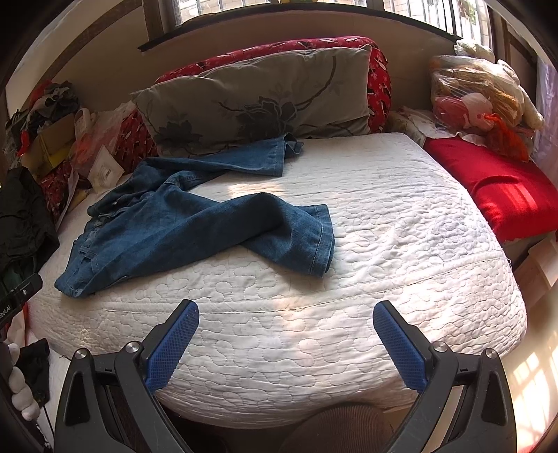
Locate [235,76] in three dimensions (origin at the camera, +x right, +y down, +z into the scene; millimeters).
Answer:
(-128, -423, 424)

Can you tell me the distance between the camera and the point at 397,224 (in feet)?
1.014

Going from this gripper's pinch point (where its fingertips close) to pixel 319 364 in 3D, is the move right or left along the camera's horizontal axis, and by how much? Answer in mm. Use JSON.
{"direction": "right", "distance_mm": 38}

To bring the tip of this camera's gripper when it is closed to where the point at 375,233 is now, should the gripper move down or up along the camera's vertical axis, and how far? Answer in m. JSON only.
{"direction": "up", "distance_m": 0.044}

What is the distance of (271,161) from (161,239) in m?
0.270

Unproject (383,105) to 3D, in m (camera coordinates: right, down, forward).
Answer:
(0.345, -0.469, 0.583)

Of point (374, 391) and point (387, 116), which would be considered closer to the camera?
point (374, 391)

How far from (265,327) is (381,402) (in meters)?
0.186

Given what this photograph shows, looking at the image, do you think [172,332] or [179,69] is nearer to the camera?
[172,332]

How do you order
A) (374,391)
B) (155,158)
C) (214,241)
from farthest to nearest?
1. (155,158)
2. (214,241)
3. (374,391)

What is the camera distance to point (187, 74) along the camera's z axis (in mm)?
457

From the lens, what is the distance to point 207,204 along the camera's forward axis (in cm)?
34.6

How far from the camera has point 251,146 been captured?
49.4cm

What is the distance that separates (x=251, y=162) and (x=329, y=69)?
343 millimetres

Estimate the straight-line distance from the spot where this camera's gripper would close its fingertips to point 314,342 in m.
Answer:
0.129

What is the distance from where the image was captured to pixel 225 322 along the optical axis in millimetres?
250

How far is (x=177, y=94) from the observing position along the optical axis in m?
0.422

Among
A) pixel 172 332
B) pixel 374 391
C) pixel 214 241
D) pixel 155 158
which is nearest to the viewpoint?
pixel 172 332

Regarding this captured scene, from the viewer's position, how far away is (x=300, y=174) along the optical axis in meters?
0.427

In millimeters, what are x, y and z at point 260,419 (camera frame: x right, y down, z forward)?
(-32, 234, 199)

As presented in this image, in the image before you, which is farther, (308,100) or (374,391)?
(308,100)

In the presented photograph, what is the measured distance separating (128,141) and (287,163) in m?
0.647

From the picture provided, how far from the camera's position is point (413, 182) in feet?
1.243

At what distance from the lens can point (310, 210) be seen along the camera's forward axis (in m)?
0.321

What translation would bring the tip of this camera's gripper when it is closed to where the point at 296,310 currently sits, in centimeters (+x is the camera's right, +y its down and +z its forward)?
(1.3, 5.1, 12.1)

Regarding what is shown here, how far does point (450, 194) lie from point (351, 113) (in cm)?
36.4

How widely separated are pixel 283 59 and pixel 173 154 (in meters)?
0.429
